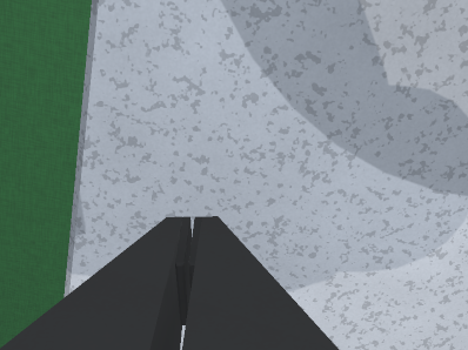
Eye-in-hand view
Should you shift left or right to be lined up with the surface at column 306, row 242?
a) right b) left
Answer:
a
Is the surface at column 306, row 242 beyond where the jaws end up after a 6 cm advance along their pointing direction?
a) Yes b) No
Answer:
b
